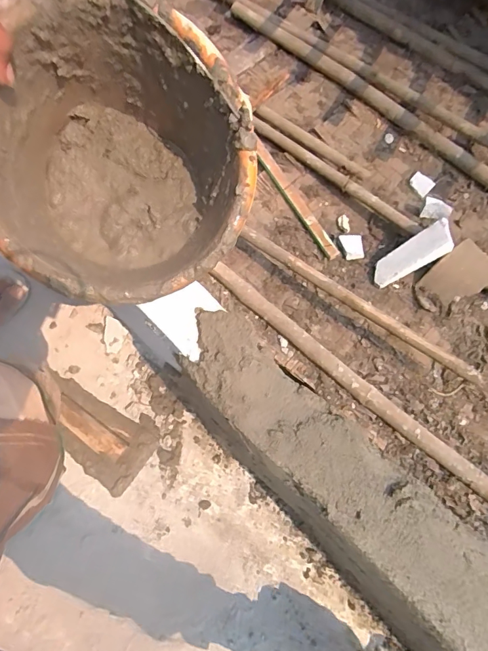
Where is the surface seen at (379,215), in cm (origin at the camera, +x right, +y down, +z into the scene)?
(45.6, -37.0, 143.3)

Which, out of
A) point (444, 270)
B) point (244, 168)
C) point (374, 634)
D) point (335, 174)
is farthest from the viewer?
point (335, 174)

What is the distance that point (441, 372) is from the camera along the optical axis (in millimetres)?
1222

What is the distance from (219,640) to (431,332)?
102.9cm

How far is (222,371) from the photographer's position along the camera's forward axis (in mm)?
463

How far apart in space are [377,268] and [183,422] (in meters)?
0.92

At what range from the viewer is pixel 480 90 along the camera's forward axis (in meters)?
1.65

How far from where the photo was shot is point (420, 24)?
1783mm

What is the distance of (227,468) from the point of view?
655mm

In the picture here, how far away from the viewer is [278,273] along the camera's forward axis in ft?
4.47

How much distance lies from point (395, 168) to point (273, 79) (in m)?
0.61

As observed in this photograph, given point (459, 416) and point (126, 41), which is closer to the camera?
point (126, 41)

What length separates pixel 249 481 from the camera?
2.125 ft

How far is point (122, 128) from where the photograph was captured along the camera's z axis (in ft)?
1.64

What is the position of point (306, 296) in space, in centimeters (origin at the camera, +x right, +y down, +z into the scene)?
(19.6, -8.9, 133.0)

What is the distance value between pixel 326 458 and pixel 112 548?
378mm

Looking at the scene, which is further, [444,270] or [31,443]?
[444,270]

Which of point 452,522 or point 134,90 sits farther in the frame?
point 134,90

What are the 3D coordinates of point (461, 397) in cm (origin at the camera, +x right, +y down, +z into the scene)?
(61.5, 20.3, 120.5)

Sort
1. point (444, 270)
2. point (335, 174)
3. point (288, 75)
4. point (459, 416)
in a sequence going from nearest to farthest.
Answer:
point (459, 416) → point (444, 270) → point (335, 174) → point (288, 75)

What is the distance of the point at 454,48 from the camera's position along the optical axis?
5.788ft

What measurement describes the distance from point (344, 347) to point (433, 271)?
0.37 metres

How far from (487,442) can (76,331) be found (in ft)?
3.52
